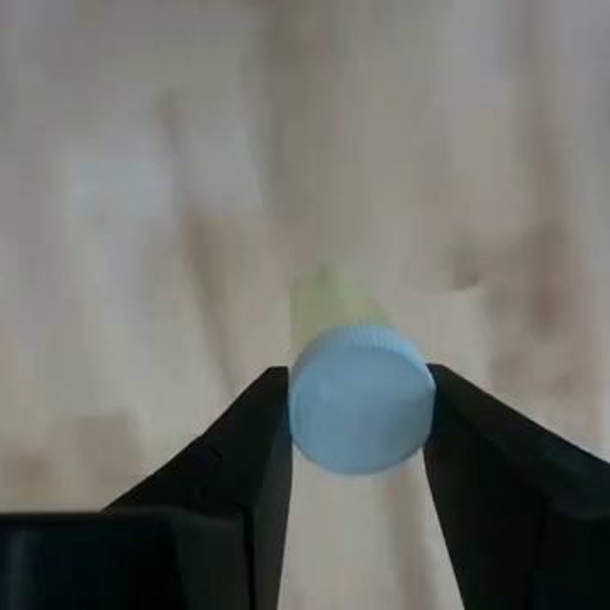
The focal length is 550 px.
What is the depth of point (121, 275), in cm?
24.1
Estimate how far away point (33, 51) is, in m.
0.219
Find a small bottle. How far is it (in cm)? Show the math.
Position in the image: (363, 388)
Edges: (293, 367), (430, 371)
Apparent size = √((430 - 293)² + (371 - 367)²) = 137 px
Real size ≈ 2.3 cm
Distance = focal length · real size / apparent size = 550 · 2.3 / 137 = 9.2 cm
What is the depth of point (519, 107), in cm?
24.5
